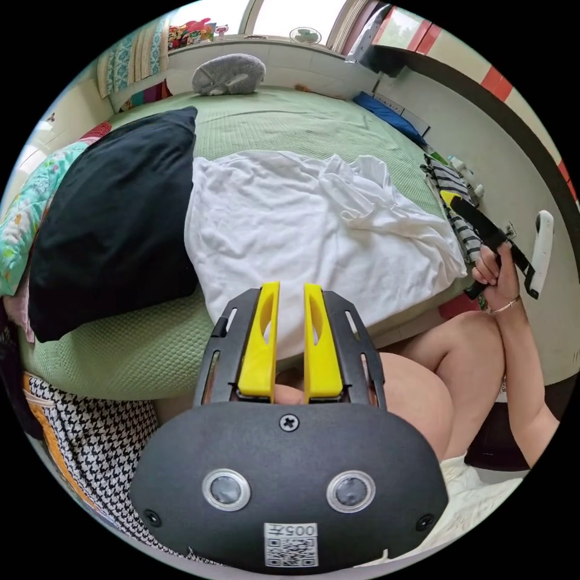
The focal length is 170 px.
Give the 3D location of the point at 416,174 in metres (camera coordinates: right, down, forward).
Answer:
(0.509, -0.491, 0.475)

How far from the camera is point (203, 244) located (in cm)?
18.9

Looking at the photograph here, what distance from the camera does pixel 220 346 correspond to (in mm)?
76

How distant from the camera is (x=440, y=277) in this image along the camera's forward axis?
0.329 m

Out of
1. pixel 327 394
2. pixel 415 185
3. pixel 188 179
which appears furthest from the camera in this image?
pixel 415 185

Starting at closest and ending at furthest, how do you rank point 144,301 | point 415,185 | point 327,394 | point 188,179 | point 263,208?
point 327,394 → point 144,301 → point 188,179 → point 263,208 → point 415,185

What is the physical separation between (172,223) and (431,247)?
54.5 centimetres

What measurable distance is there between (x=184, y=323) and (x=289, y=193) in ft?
0.974

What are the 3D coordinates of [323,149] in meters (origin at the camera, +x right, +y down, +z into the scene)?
(0.091, -0.429, 0.389)

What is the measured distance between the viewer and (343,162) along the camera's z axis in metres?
0.359

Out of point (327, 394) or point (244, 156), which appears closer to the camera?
point (327, 394)

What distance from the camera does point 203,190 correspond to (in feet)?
0.749

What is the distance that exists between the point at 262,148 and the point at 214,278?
384mm

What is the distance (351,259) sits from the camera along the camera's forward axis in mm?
281

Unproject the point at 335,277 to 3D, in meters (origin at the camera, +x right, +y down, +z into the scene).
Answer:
(0.069, -0.027, 0.268)

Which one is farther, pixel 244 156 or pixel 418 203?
pixel 418 203

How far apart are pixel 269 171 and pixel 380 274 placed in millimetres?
305

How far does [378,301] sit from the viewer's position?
0.276 metres

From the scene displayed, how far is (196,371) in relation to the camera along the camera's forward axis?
21.6 cm

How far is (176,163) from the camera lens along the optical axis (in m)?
0.187

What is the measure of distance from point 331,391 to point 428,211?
2.061 feet

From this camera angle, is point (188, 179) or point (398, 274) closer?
point (188, 179)

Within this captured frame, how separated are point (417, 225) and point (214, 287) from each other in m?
0.463
